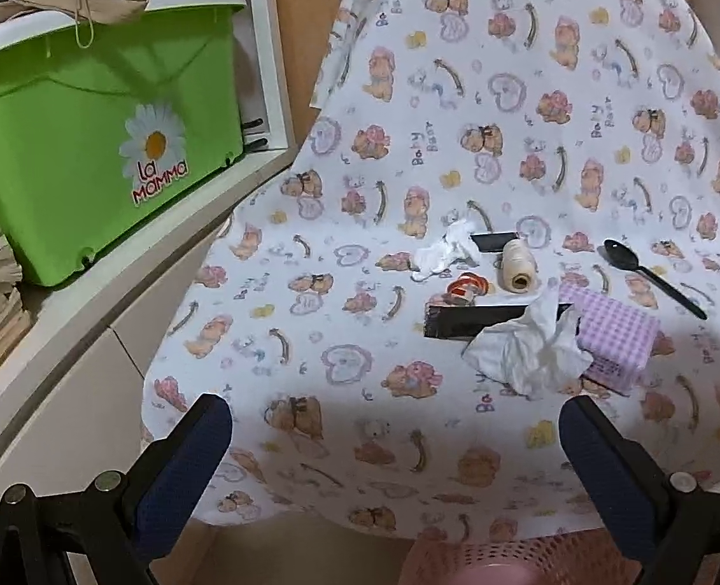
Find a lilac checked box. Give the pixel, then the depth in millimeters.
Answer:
(613, 347), 180 millimeters

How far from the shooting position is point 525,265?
26.6 centimetres

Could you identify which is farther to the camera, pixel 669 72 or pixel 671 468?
pixel 669 72

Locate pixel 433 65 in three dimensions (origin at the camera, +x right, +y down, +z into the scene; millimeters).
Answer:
(60, -195, 292)

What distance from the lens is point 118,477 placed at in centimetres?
6.7

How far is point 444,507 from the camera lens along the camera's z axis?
0.25m

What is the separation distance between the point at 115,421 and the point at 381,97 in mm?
412

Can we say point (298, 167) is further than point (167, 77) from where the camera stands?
No

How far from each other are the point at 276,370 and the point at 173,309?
0.25 meters

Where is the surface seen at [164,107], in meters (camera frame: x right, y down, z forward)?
(-0.243, -0.222, 0.396)

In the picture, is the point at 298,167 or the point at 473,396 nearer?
the point at 473,396

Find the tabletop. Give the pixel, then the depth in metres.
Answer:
(524, 51), 0.265 metres

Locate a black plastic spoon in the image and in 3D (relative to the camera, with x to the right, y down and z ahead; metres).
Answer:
[651,277], at (0.238, -0.012, 0.256)

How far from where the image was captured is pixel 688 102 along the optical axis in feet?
0.78

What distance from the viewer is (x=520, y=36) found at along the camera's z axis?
259 mm

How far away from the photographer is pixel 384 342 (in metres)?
0.25

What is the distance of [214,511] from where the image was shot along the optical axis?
330 millimetres

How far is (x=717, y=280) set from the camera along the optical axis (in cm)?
24.3

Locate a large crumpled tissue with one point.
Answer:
[527,353]

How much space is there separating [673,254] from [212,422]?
0.39m

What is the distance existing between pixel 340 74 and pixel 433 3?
105mm

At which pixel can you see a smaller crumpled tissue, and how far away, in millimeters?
[447, 251], 309 millimeters
